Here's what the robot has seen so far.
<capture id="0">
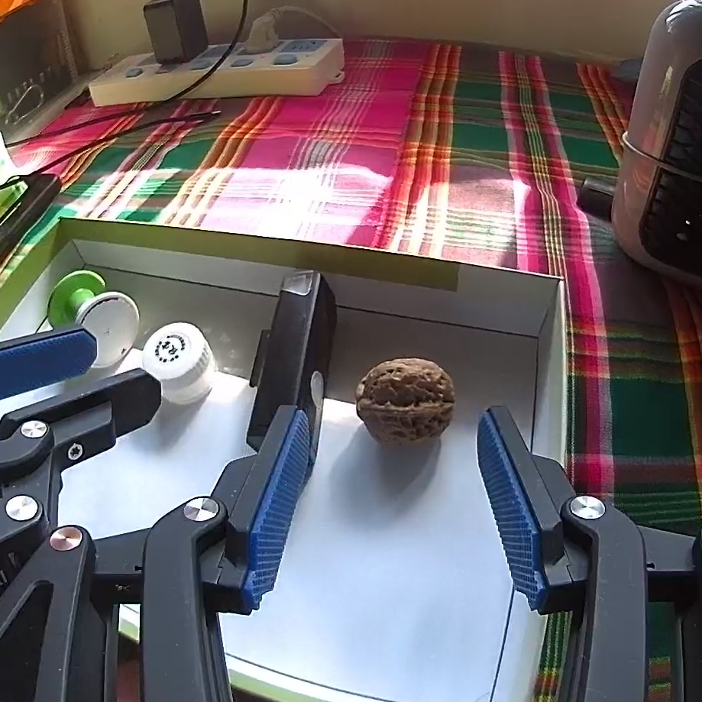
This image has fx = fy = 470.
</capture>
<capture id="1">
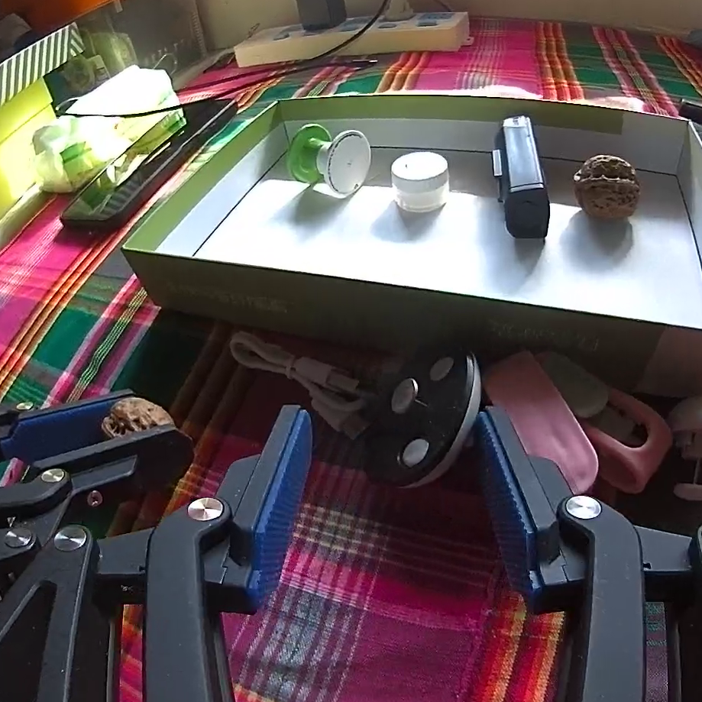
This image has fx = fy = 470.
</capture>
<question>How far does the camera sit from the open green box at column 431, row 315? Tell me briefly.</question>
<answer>14.0cm.</answer>
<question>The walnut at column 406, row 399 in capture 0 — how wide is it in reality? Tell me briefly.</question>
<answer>Just about 3.1cm.</answer>
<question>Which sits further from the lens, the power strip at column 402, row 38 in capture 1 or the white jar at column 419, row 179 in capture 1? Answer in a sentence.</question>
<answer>I'd go with the power strip.</answer>
